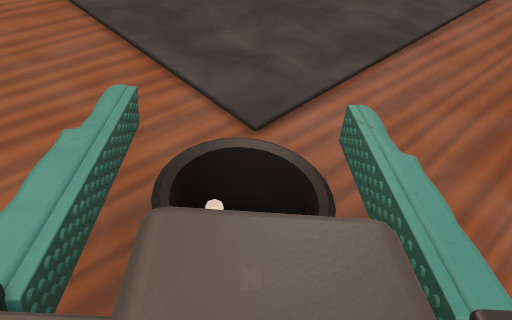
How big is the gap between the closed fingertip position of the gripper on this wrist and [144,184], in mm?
81

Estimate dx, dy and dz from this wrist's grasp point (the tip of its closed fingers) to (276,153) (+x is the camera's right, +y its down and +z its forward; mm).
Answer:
(14, 15, 3)

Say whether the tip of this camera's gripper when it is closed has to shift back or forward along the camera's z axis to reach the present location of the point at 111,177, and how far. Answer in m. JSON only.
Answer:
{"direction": "back", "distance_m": 0.038}

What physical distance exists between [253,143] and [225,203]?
0.036 meters

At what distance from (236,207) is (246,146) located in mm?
38

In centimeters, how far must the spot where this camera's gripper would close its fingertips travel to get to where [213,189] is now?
3.8

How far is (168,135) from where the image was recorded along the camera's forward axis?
0.827 ft

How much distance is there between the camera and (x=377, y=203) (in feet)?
0.416

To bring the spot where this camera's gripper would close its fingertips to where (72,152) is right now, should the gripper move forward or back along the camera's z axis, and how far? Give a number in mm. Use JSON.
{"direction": "back", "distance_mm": 52}

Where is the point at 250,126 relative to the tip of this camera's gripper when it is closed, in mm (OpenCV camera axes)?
(2, -3, 95)

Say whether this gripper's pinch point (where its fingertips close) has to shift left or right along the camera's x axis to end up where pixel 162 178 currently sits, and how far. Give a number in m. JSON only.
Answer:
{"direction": "left", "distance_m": 0.028}

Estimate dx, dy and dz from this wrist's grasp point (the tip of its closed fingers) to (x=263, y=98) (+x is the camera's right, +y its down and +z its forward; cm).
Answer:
(1.0, -2.3, 11.5)

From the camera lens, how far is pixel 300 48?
34.0cm

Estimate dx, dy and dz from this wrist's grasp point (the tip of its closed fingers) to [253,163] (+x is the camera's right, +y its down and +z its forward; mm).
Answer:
(4, 19, 10)

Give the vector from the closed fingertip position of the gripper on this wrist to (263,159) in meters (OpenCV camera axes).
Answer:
(0.008, 0.018, 0.008)

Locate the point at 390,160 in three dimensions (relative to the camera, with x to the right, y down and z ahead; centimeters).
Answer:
(4.1, 0.0, 13.0)

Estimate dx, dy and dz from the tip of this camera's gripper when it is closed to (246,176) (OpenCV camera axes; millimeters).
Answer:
(1, 25, 16)

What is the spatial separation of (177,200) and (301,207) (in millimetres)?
50

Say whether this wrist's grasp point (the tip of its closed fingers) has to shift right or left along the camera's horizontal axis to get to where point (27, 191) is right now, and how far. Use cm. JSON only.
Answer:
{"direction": "left", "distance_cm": 4.9}

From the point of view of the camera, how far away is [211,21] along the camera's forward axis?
35.9 centimetres
